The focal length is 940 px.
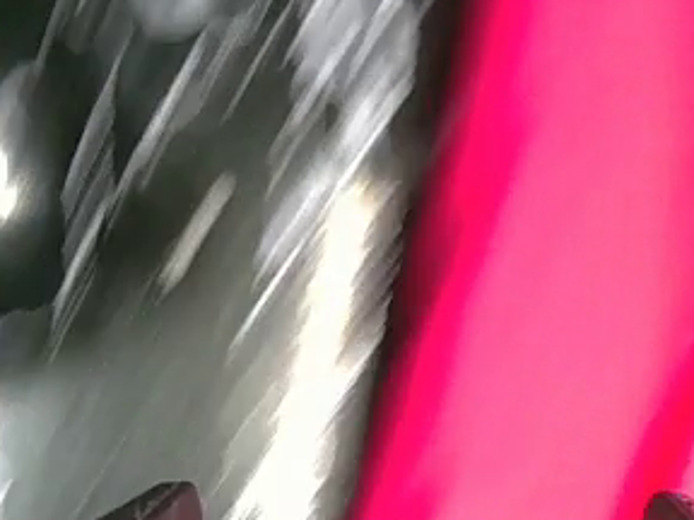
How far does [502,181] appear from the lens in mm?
203

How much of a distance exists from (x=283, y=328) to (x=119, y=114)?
0.171 ft

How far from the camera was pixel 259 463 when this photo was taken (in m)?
0.20

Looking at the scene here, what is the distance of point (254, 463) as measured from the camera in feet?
0.65

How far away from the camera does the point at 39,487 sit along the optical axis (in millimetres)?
176

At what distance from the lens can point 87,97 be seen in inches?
6.42

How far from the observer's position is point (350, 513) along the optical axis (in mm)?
213

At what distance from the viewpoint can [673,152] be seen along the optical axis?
224 mm

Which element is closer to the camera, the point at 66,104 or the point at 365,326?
the point at 66,104

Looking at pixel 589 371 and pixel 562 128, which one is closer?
pixel 562 128

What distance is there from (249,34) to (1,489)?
93 millimetres

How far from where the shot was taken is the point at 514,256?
0.21 meters

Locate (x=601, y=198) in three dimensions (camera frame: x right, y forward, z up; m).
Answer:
(0.059, 0.217, 0.014)

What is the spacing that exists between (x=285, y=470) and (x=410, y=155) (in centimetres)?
7.2

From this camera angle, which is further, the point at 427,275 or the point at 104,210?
the point at 427,275

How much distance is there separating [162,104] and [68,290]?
0.118 ft

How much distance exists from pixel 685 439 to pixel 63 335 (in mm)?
173

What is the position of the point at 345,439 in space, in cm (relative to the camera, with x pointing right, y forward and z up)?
(0.0, 20.7, -4.0)

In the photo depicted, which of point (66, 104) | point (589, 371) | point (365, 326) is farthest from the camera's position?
point (589, 371)

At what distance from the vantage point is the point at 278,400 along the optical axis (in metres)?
0.20

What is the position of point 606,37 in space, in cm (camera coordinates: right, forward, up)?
(5.6, 20.6, 4.8)

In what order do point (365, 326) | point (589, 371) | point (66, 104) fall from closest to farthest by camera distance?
point (66, 104) < point (365, 326) < point (589, 371)

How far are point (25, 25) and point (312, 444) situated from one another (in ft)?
0.32
